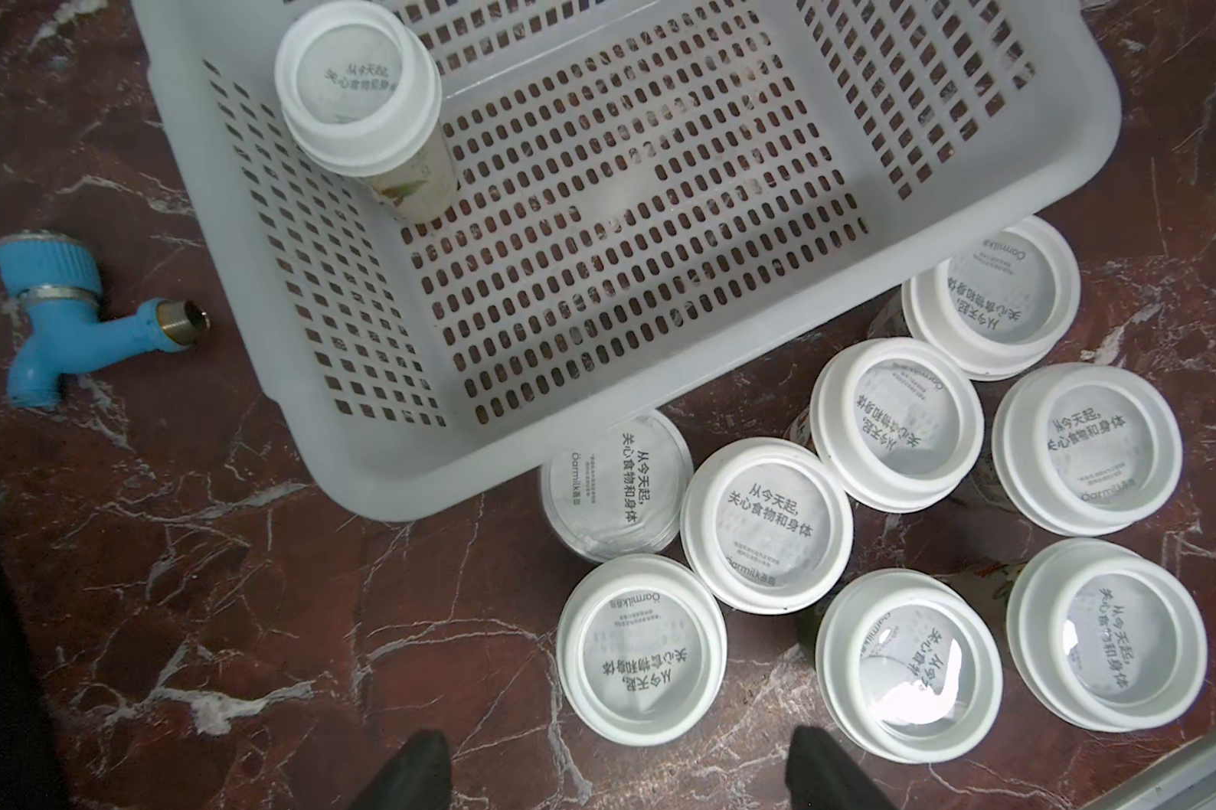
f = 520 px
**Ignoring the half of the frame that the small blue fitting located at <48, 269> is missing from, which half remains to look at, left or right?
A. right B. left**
B

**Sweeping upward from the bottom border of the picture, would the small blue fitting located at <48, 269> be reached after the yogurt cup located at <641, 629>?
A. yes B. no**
A

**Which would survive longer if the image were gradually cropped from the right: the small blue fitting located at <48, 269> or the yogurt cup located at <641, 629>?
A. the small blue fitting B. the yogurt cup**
A

